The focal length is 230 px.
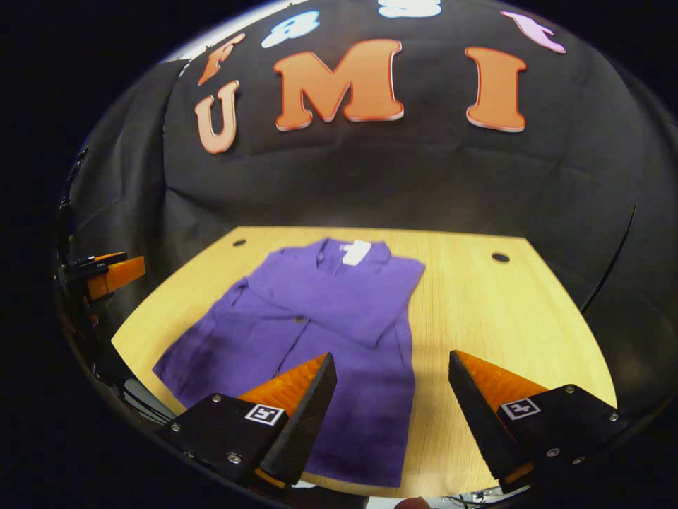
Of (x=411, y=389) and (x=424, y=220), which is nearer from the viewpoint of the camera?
(x=411, y=389)

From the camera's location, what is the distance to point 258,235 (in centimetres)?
82.0

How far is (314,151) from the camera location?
57.9 cm

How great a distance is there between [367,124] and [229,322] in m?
0.580

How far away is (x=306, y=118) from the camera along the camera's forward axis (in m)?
0.503

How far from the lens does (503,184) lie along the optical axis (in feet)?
1.557

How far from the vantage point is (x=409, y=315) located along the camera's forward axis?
1.213 feet

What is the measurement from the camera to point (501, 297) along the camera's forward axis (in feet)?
1.200

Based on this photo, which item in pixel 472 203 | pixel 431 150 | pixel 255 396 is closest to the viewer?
pixel 255 396

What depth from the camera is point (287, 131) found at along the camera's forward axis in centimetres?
54.6

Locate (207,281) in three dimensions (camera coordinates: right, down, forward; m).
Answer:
(-0.376, 0.080, 0.558)

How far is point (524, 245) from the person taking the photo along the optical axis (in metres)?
0.543

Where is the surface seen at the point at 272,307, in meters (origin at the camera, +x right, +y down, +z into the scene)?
(-0.127, 0.109, 0.405)

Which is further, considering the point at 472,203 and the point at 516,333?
the point at 472,203

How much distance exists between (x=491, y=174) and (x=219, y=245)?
0.937m

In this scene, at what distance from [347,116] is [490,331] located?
61.8 centimetres

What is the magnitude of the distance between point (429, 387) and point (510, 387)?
0.209m
